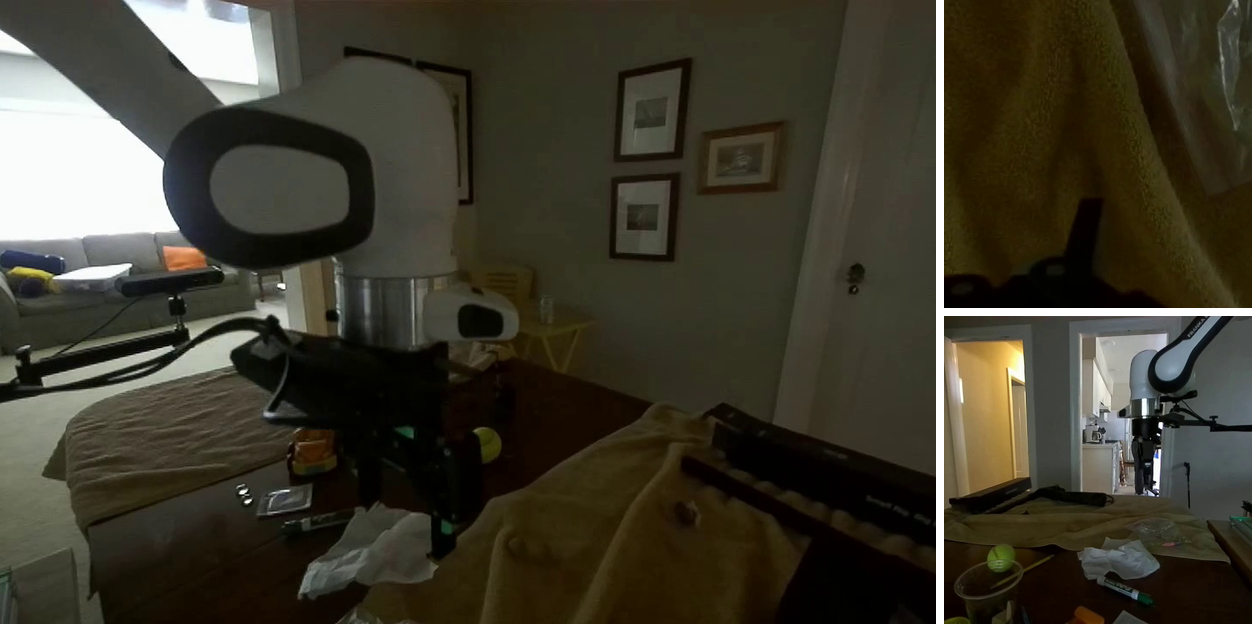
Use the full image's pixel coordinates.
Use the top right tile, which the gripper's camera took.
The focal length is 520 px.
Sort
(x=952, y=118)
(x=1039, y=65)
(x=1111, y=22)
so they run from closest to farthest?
(x=1111, y=22), (x=1039, y=65), (x=952, y=118)

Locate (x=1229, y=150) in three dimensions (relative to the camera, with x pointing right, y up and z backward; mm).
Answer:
(84, 2, -329)

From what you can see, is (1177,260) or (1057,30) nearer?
(1057,30)

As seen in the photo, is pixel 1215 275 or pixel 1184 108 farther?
pixel 1215 275

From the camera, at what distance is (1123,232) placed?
0.38 meters

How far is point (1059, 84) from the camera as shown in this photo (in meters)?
0.33

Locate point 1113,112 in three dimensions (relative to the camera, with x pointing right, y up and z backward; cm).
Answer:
(1.0, 2.7, -33.2)

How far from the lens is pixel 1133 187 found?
1.169 feet

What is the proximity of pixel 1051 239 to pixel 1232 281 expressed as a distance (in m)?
0.14

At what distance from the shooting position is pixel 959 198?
1.237 ft

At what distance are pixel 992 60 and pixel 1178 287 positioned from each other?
8.10 inches

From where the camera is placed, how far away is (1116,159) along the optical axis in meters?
0.35

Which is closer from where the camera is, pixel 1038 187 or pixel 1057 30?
pixel 1057 30

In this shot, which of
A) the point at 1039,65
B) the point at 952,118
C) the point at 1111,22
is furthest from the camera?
the point at 952,118

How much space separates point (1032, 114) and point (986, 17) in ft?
0.22

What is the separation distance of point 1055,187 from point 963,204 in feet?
0.22

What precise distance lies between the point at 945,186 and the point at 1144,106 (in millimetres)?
148

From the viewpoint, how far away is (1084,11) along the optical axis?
0.30 m

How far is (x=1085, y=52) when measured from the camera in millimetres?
308

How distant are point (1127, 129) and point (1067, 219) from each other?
8.3 centimetres

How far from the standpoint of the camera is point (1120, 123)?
33.7 cm

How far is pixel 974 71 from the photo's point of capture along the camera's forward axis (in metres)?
0.35

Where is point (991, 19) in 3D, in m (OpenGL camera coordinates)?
(-0.066, 0.085, -0.335)
